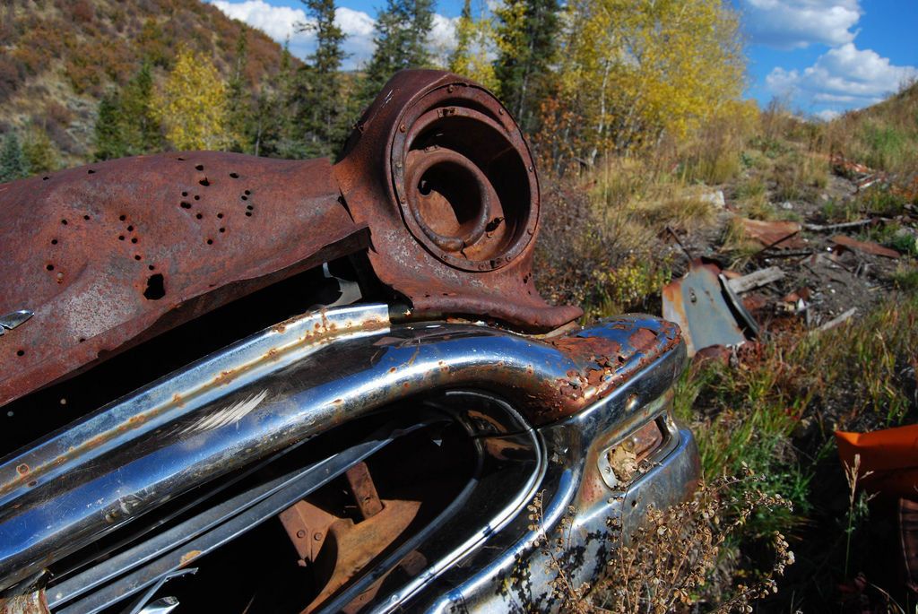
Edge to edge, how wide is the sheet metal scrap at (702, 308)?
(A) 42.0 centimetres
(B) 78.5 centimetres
A
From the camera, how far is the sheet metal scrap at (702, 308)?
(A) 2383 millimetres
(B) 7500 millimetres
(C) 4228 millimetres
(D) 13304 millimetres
C
